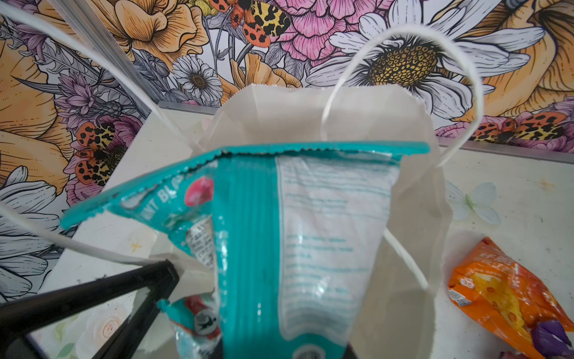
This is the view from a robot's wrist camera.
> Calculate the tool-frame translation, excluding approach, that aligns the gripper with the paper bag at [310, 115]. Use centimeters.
To line the gripper up with the paper bag at [310, 115] in its own frame, it should move 2.7 centimeters right and 6.4 centimeters up.
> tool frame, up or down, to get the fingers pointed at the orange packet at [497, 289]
For pointing at the orange packet at [497, 289], the required vertical shift in the gripper's frame is down.
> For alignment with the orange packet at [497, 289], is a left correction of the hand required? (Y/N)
N
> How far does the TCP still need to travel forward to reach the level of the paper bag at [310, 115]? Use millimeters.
It's 117 millimeters.
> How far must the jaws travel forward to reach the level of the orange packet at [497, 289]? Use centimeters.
That'd be 12.5 centimeters.
